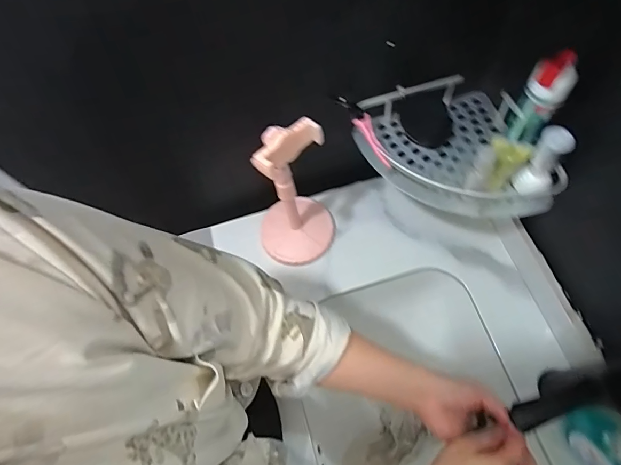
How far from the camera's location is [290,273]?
0.623m

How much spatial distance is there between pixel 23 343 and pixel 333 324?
269 millimetres

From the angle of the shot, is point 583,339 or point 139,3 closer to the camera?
point 139,3

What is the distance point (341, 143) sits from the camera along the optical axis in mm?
649

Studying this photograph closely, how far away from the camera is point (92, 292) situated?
21.5 centimetres

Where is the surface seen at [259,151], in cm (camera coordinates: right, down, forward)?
(-5.2, -8.6, 40.3)

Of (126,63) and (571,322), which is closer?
(126,63)

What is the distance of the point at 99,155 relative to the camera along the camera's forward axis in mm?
633

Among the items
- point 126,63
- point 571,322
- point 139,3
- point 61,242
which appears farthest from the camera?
point 571,322

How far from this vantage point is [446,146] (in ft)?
1.722

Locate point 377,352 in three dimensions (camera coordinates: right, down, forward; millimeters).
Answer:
(77, 133, 428)

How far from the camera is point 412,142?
0.533 metres

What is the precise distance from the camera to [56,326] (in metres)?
0.198

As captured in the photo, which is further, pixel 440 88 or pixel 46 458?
pixel 440 88

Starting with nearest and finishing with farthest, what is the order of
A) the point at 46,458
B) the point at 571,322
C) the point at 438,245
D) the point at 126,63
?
1. the point at 46,458
2. the point at 126,63
3. the point at 571,322
4. the point at 438,245

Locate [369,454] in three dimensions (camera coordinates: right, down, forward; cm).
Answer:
(9.4, 34.3, 60.6)

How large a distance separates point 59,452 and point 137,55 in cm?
34.8

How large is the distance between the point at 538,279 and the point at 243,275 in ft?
1.426

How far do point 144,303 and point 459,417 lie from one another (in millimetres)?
367

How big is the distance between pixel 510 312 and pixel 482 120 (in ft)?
0.948

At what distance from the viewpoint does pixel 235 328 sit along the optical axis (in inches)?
12.77

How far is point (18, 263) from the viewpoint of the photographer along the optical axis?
0.625 feet

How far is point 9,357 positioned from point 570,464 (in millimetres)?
584
